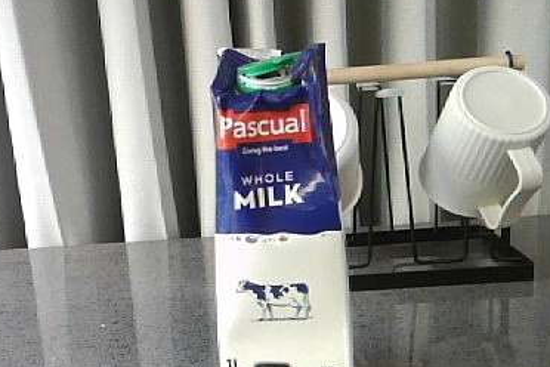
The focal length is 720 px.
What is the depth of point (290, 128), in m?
0.369
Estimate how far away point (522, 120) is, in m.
0.533
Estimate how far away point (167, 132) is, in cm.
78.3
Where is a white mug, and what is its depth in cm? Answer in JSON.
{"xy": [479, 169], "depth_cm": 55.5}
